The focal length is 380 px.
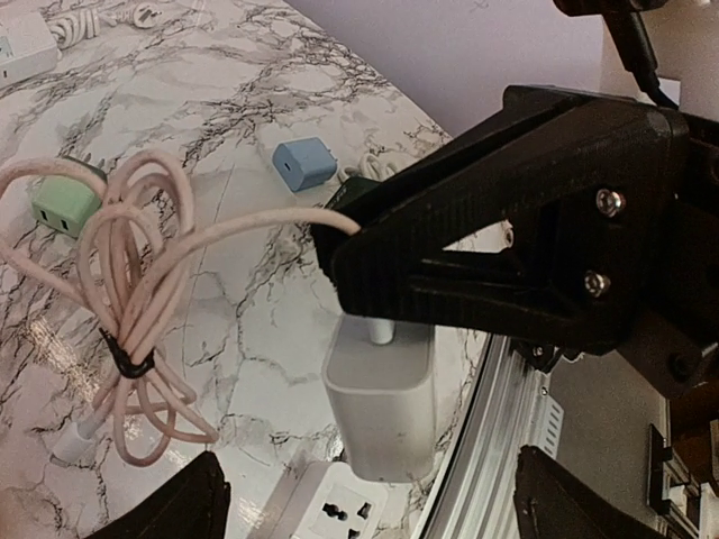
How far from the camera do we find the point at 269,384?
0.242 meters

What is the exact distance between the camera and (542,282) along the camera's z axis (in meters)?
0.094

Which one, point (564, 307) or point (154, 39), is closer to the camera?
point (564, 307)

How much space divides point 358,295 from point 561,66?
54.6 centimetres

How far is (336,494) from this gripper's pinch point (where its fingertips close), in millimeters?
133

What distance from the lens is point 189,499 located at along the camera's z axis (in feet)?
0.235

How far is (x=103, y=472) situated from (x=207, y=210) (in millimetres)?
200

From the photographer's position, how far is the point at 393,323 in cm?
9.6

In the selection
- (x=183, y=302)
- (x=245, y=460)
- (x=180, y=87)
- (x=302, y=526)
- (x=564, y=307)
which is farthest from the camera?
(x=180, y=87)

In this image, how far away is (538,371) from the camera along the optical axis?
402 mm

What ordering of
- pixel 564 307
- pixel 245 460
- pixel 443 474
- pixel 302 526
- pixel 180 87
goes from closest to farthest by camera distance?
pixel 564 307, pixel 302 526, pixel 245 460, pixel 443 474, pixel 180 87

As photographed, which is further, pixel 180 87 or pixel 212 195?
pixel 180 87

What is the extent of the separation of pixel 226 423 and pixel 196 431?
0.020 meters

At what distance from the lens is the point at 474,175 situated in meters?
0.072

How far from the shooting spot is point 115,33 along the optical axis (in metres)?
0.292

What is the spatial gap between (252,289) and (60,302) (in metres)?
0.137

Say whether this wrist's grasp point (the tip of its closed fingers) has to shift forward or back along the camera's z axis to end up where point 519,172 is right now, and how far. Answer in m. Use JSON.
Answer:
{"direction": "back", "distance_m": 0.026}

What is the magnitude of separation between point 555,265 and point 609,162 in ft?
0.111

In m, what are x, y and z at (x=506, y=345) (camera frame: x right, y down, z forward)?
(0.151, 0.074, 0.390)

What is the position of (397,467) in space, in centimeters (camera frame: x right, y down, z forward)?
(0.9, 5.5, 10.0)

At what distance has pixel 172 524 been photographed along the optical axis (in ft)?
0.205

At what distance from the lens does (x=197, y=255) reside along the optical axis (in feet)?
0.832

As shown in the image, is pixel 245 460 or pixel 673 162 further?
pixel 245 460

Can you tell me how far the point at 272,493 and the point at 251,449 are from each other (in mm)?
32

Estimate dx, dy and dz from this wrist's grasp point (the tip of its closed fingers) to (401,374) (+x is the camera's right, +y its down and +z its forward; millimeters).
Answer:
(7, -30, -4)

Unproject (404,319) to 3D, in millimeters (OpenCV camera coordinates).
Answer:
(9, 9, 84)

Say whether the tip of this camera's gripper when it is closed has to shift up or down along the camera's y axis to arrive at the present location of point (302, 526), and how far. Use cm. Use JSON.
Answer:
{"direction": "down", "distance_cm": 8.8}
